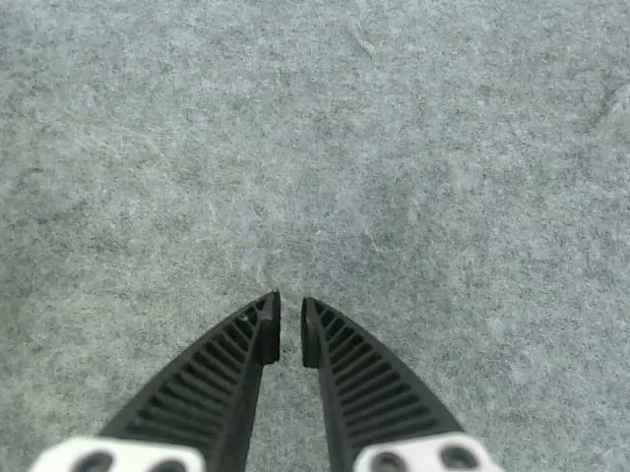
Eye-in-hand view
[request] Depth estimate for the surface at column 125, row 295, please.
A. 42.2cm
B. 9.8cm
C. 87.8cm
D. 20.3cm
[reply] D
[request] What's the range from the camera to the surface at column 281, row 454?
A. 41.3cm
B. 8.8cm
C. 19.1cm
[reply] C
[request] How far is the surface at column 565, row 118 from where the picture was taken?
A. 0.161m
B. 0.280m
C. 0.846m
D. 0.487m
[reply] B
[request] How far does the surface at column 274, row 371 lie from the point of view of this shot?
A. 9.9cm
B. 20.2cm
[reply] B
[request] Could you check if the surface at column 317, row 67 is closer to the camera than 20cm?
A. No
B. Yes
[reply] A
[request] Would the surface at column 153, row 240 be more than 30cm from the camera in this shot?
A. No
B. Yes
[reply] A
